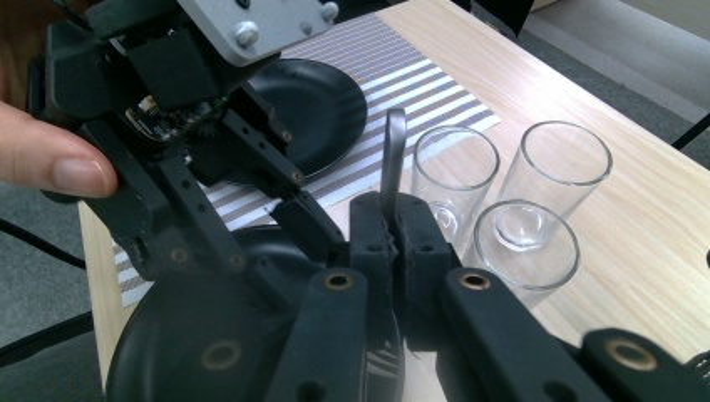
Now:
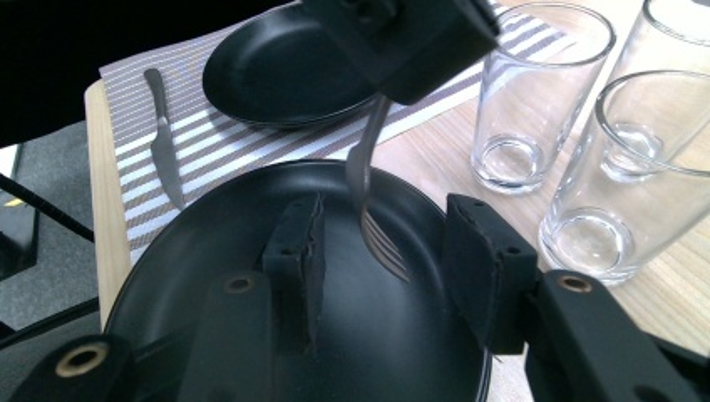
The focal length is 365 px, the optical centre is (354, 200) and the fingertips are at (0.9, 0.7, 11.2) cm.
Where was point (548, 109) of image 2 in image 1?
[469, 183]
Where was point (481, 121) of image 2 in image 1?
[417, 188]
